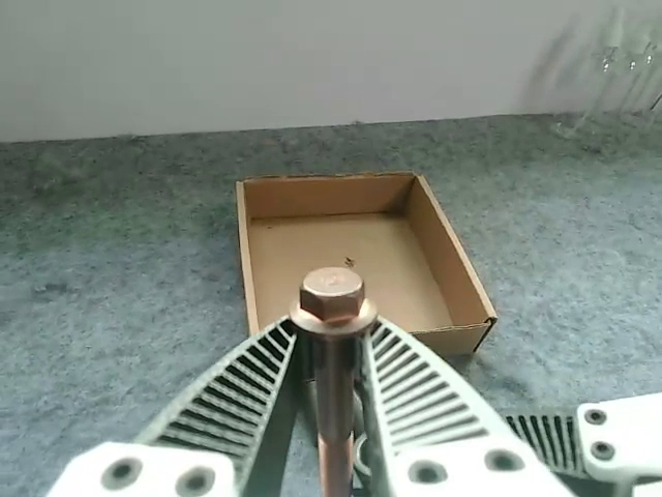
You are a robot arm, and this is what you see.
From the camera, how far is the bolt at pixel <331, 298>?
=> 100 mm
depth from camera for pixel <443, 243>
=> 352 mm
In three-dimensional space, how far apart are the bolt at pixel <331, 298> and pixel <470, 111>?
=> 536 mm
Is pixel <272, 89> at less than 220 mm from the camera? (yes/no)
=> no
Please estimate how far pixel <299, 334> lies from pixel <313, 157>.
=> 383 mm
